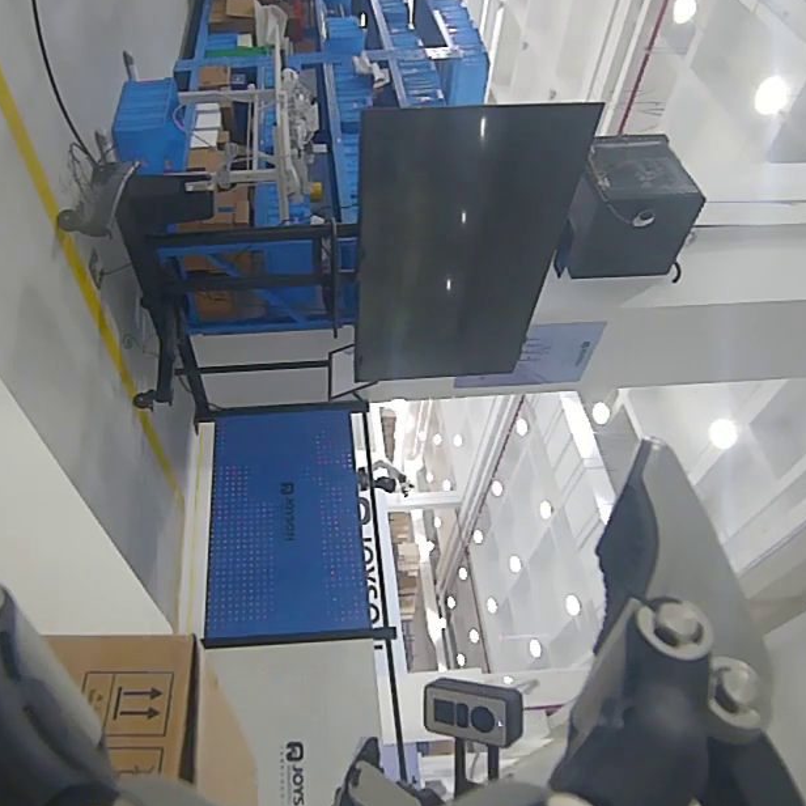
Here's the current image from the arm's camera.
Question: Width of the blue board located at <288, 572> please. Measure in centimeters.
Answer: 86 cm

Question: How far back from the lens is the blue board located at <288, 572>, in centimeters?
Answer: 345 cm

